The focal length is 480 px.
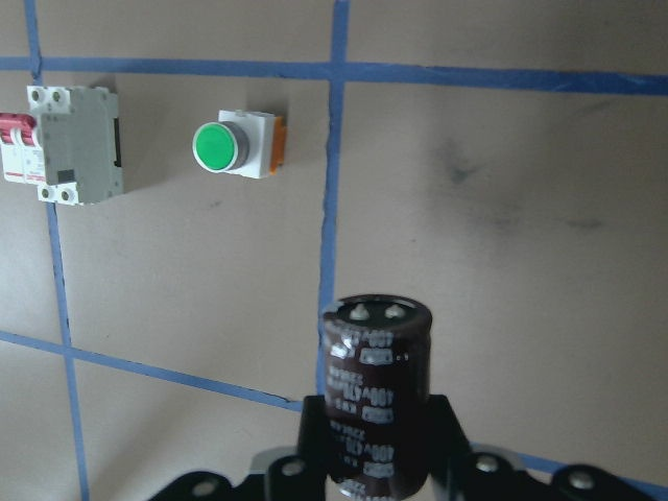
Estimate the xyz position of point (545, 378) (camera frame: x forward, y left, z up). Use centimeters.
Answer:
(29.9, -12.8, -8.0)

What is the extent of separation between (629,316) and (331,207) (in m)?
0.187

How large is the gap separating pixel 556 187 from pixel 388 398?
0.646 feet

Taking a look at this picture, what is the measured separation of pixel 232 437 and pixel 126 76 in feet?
0.933

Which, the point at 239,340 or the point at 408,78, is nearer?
the point at 408,78

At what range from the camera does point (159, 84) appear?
330 millimetres

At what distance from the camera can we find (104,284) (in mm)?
390

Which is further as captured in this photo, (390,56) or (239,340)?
(239,340)

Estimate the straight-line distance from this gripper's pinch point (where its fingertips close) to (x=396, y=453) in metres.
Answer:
0.035

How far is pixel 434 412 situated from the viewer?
14.3 centimetres

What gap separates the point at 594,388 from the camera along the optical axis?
0.291 m

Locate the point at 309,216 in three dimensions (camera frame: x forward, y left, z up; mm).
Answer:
(320, 19, 22)

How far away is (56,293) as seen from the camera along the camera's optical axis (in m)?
0.409

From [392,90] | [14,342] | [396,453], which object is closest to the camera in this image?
[396,453]

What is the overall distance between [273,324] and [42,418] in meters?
0.279

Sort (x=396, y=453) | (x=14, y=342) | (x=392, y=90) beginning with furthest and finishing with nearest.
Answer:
1. (x=14, y=342)
2. (x=392, y=90)
3. (x=396, y=453)

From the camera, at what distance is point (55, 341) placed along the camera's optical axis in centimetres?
42.4

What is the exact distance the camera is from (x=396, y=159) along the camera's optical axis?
0.293m

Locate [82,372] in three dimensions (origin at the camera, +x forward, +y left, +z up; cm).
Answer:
(42.3, 22.5, -10.8)

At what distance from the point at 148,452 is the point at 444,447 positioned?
37.7 centimetres

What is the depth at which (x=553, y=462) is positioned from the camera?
1.019 feet

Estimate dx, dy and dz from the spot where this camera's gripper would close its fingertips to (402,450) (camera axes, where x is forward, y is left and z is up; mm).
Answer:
(-34, -5, 6)

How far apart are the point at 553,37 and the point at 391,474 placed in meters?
0.234

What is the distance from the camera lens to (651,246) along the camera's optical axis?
0.262 metres

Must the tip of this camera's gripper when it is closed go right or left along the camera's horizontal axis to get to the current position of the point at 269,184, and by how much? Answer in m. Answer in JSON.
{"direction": "left", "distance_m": 0.058}

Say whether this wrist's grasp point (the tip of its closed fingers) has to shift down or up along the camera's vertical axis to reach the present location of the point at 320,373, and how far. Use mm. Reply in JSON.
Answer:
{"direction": "down", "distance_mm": 30}

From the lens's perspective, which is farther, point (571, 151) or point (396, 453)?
point (571, 151)
